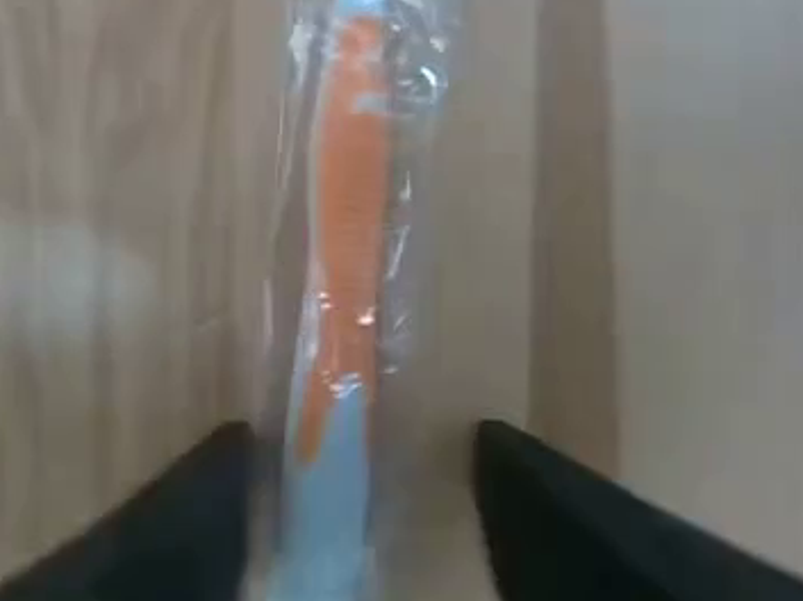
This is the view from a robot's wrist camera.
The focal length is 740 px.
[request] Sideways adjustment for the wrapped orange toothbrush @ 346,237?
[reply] Roughly 0.5 centimeters left for the wrapped orange toothbrush @ 346,237.
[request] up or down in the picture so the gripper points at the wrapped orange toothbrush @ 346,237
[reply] That's a move up.
